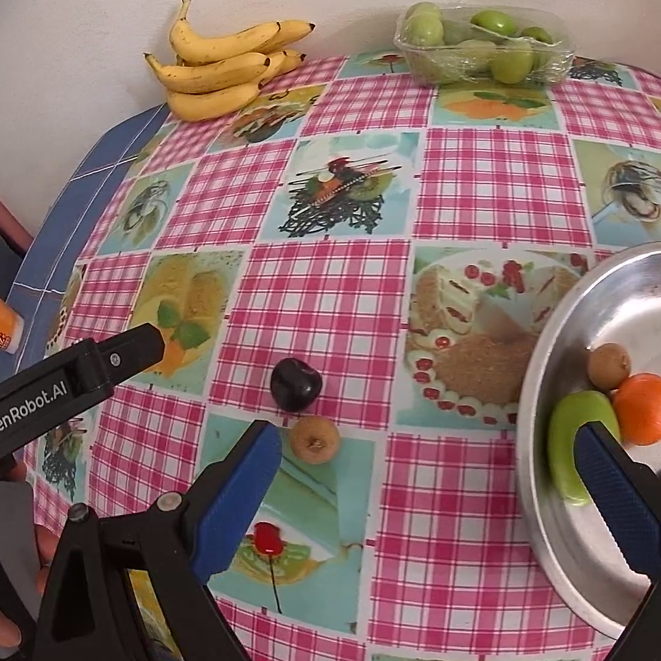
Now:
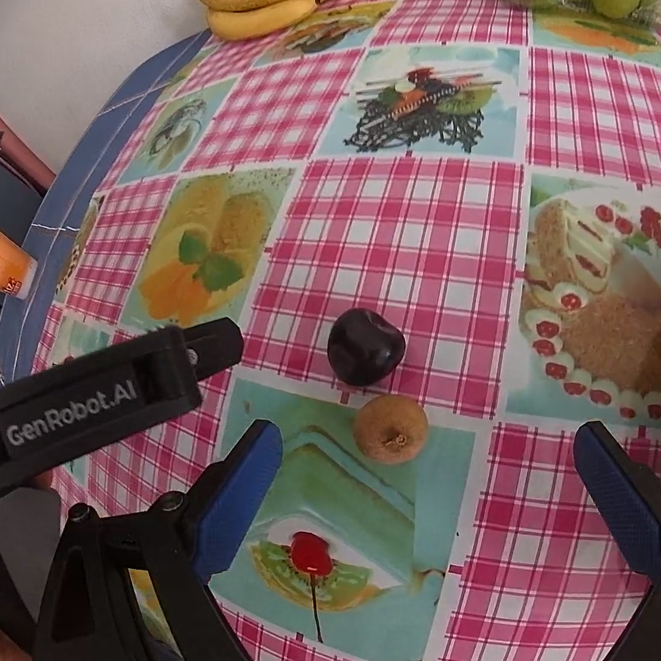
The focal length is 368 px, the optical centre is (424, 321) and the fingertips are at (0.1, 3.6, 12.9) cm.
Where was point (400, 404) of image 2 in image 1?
[318, 421]
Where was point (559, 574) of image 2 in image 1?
[449, 545]
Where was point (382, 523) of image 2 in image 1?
[315, 509]
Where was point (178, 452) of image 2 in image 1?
[166, 472]
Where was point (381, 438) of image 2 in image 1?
[305, 443]
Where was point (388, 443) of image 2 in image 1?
[310, 446]
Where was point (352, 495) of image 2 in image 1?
[292, 490]
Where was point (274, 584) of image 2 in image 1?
[242, 567]
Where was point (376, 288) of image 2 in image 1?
[304, 343]
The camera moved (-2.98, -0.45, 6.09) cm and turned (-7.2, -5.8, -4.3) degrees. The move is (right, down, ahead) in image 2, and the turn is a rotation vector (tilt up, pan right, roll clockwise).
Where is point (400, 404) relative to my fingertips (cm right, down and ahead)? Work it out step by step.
Match in image 1: (318, 421)
Lens distortion: too large to triangulate
Depth by eye ≈ 12.2 cm
Right of the camera = (x − centre x) × depth ÷ focal length = (400 − 424) × 12.2 ÷ 368 = -0.8 cm
Down from the camera = (y − centre y) × depth ÷ focal length = (404 − 321) × 12.2 ÷ 368 = 2.8 cm
Offset = (right, down, depth) − fingertips = (-0.8, 2.8, 12.2) − (0.1, 3.6, 12.9) = (-0.9, -0.8, -0.7) cm
If I closed now, would that point be between the fingertips? yes
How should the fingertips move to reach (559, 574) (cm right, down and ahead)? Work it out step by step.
Match in image 1: (449, 545)
Lens distortion: too large to triangulate
Depth by eye ≈ 10.9 cm
Right of the camera ≈ 5.1 cm
Down from the camera ≈ 9.7 cm
Offset = (right, down, depth) − fingertips = (5.1, 9.7, 10.9) − (0.1, 3.6, 12.9) = (5.0, 6.1, -2.0) cm
If I closed now, would that point be between the fingertips? no
